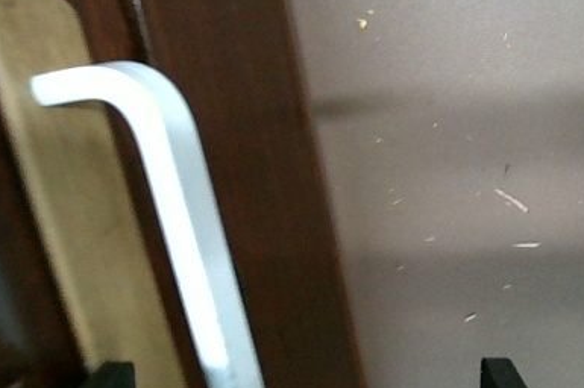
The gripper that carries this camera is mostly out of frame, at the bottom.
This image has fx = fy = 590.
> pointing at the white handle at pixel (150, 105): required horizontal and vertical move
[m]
0.030 m to the left and 0.077 m up
